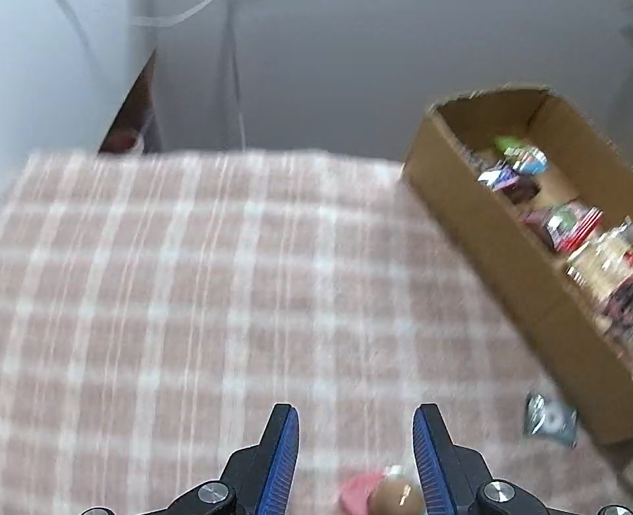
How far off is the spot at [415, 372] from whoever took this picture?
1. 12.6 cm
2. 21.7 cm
2
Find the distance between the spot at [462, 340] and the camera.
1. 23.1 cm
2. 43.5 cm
1
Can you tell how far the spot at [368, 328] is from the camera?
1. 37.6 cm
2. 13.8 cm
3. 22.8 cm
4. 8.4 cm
3
